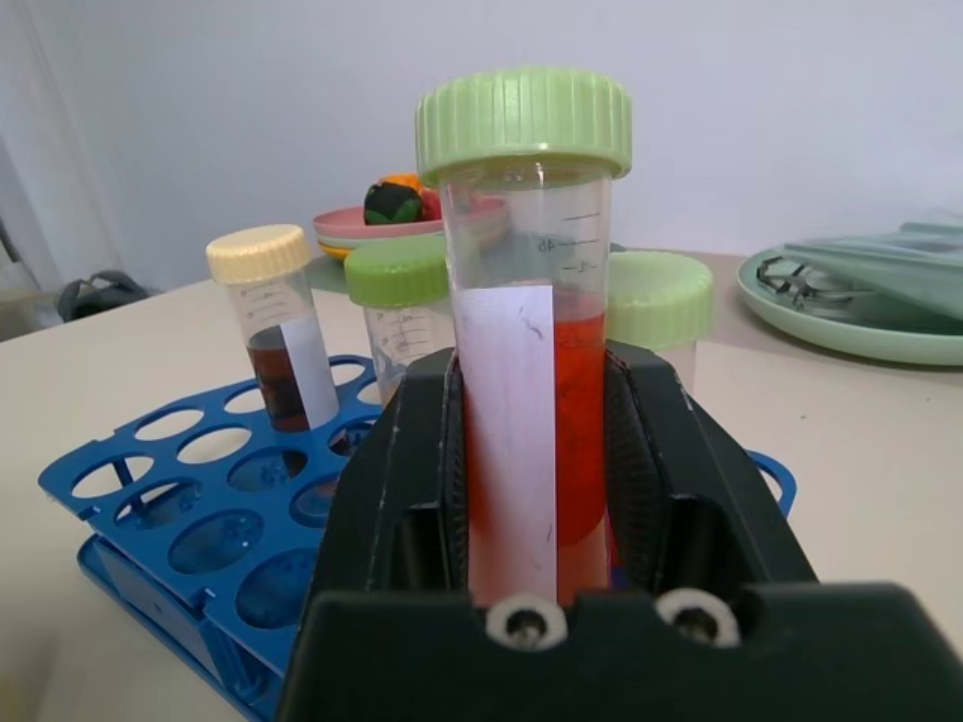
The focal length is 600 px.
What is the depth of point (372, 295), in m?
0.161
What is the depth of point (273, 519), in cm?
17.9
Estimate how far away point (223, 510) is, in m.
0.186
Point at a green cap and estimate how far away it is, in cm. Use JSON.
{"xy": [527, 112], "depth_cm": 7.4}
